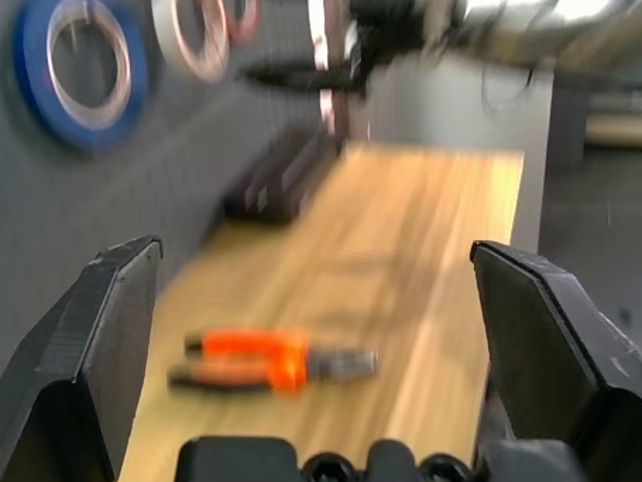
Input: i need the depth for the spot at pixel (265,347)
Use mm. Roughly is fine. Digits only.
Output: 420
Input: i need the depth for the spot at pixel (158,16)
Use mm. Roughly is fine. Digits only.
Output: 412
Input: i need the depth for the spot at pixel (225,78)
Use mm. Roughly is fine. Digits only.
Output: 577
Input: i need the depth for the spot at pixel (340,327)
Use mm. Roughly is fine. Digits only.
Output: 456
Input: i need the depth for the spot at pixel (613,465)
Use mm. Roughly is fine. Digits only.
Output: 83
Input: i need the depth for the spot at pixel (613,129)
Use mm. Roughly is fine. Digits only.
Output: 1880
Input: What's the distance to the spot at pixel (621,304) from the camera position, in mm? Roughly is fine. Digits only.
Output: 1290
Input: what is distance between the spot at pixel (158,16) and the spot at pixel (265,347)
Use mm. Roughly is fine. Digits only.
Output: 263
